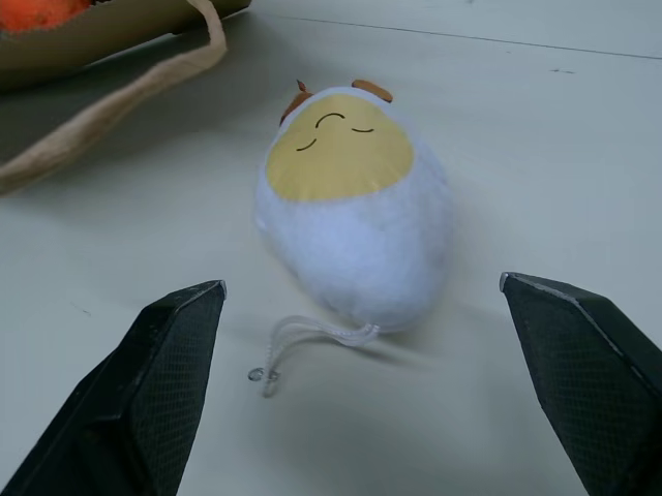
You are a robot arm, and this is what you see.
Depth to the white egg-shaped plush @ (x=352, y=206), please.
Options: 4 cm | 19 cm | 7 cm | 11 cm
11 cm
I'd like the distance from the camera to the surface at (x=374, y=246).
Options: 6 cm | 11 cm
11 cm
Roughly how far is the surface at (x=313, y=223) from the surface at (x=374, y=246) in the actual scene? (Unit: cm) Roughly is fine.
2 cm
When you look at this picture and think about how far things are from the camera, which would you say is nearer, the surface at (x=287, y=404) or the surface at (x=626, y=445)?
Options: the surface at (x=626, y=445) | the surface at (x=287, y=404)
the surface at (x=626, y=445)
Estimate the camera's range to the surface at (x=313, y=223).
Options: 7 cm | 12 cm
12 cm
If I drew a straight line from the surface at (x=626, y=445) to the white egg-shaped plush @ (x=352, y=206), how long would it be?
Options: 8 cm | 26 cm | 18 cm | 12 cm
8 cm
